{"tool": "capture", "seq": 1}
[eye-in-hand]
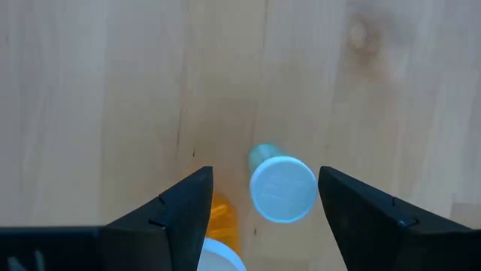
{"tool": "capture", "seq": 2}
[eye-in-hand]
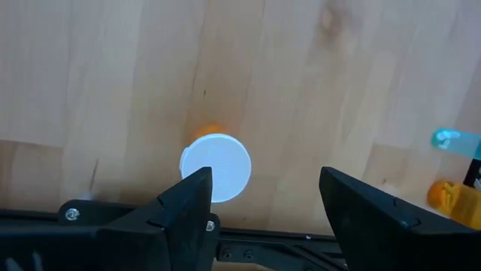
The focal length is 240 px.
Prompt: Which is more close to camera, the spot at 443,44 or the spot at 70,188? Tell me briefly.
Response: The spot at 70,188.

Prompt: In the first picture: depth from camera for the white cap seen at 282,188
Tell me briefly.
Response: Around 3.7in.

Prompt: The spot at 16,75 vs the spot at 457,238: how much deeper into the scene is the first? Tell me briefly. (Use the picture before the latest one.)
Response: Something like 4.0in.

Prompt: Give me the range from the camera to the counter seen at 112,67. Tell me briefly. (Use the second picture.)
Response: Estimated at 7.5in.

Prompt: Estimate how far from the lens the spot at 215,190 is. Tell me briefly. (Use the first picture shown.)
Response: Maybe 6.3in.

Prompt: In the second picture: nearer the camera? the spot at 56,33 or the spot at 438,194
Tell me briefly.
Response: The spot at 56,33 is nearer the lens.

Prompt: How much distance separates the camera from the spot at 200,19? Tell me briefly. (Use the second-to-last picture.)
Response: Estimated at 5.8in.

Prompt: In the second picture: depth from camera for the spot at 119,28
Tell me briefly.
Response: Maybe 7.3in.

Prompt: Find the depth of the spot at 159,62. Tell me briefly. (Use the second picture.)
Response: Around 7.7in.

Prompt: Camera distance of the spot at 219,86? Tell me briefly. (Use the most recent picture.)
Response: Around 8.2in.

